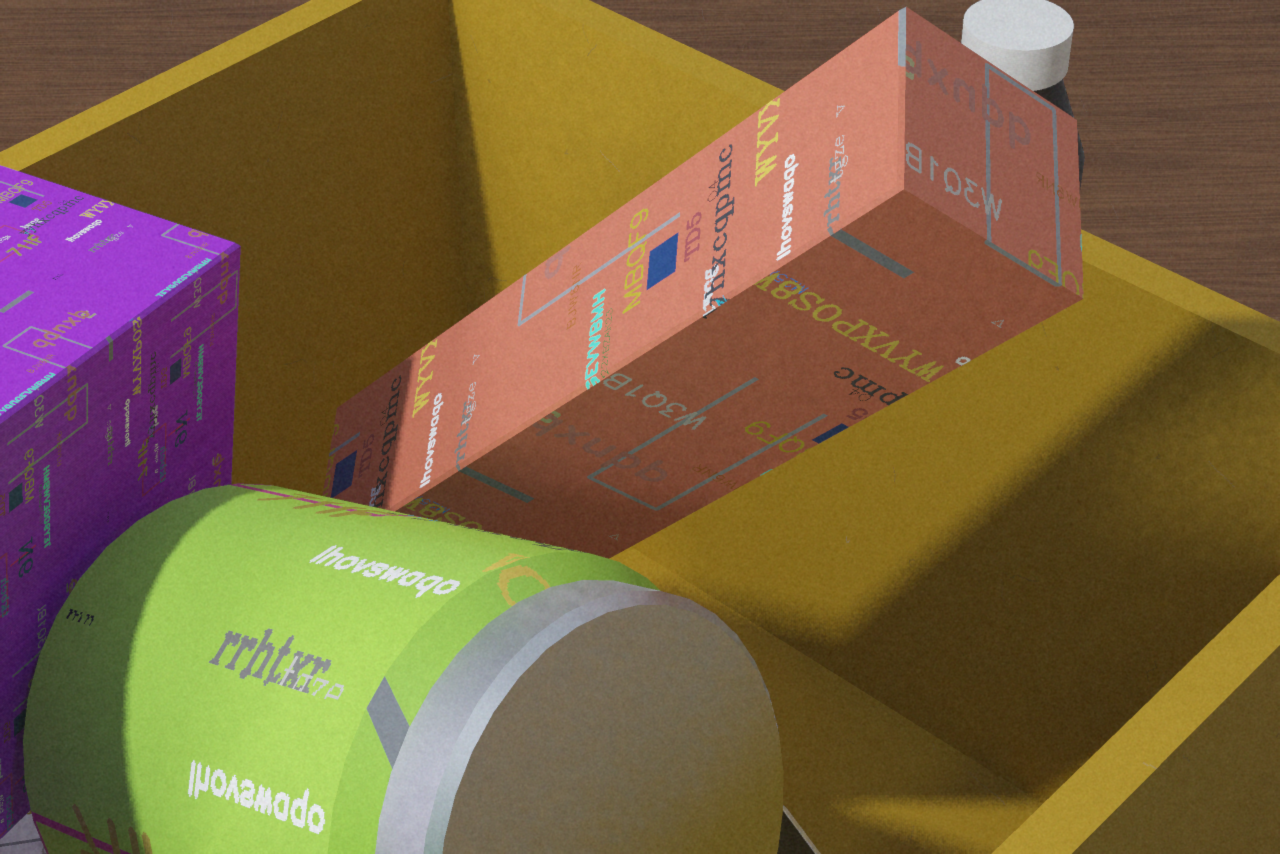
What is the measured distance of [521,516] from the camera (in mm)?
474

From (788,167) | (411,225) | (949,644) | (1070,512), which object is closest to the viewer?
(788,167)

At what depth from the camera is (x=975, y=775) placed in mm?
615

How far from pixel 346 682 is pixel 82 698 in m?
0.07

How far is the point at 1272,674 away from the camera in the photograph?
16.62 inches

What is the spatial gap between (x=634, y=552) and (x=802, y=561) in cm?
6.9

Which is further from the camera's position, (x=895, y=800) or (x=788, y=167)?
(x=895, y=800)

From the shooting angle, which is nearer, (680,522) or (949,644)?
(949,644)

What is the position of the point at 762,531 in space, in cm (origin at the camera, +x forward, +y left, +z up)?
(63.5, -3.3, -2.8)

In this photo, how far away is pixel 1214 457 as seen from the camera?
0.51 m

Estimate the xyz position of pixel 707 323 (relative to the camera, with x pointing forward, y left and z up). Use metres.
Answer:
(0.412, -0.012, 0.018)

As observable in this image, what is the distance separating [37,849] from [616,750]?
0.17m

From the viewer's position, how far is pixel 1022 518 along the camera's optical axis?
0.56 metres

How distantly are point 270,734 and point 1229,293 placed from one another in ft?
6.30

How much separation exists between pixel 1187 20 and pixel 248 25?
40.48 inches

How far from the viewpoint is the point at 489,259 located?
663 millimetres

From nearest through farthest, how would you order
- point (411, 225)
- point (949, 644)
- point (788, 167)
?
point (788, 167) < point (949, 644) < point (411, 225)

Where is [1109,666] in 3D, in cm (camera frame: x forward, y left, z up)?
(56.4, -11.3, -5.7)

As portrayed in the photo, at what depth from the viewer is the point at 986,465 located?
1.838ft

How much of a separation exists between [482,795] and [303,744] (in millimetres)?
33

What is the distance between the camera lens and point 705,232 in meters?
0.42

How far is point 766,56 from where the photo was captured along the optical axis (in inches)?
99.21
